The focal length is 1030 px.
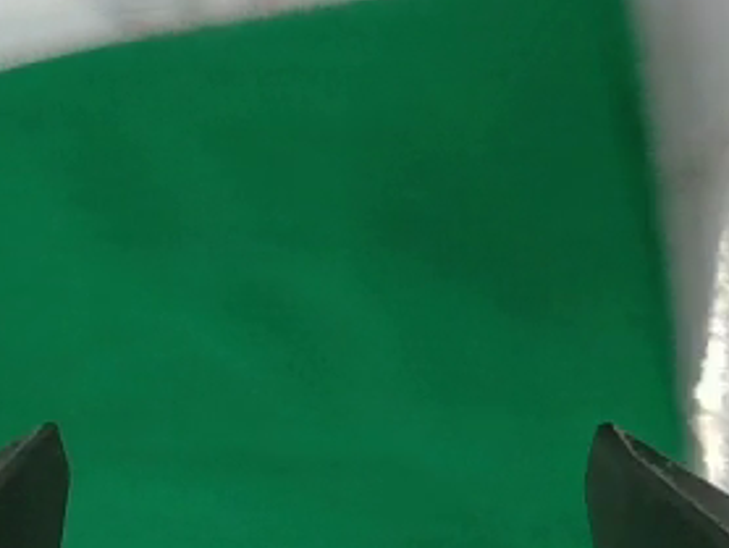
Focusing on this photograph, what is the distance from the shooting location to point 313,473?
0.810 feet

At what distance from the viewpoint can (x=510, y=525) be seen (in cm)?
23.8

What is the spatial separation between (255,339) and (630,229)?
90 mm

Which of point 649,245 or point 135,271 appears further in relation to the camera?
point 135,271

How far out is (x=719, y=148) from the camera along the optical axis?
0.714 ft

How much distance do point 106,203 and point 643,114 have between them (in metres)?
0.125

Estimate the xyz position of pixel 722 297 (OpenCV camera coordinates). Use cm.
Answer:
(7.7, 0.5, 22.3)

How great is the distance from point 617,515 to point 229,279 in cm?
13.0

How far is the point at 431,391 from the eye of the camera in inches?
9.30

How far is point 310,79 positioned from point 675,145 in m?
0.080

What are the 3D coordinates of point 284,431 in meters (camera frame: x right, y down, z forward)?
(-0.019, 0.038, 0.246)

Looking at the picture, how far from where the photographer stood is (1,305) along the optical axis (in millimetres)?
257

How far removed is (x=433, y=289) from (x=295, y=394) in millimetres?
43

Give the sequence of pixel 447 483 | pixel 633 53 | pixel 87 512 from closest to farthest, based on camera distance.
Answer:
pixel 633 53 → pixel 447 483 → pixel 87 512

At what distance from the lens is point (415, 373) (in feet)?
0.775

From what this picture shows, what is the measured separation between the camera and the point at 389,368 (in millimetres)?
238

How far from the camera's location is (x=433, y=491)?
0.791ft

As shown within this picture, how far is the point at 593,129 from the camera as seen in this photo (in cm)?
22.1

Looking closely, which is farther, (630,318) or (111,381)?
(111,381)

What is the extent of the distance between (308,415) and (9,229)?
0.288 ft

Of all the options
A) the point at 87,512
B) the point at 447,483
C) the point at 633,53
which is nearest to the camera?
the point at 633,53

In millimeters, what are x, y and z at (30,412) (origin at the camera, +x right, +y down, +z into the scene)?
(-86, 36, 260)

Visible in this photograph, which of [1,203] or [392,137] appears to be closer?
[392,137]
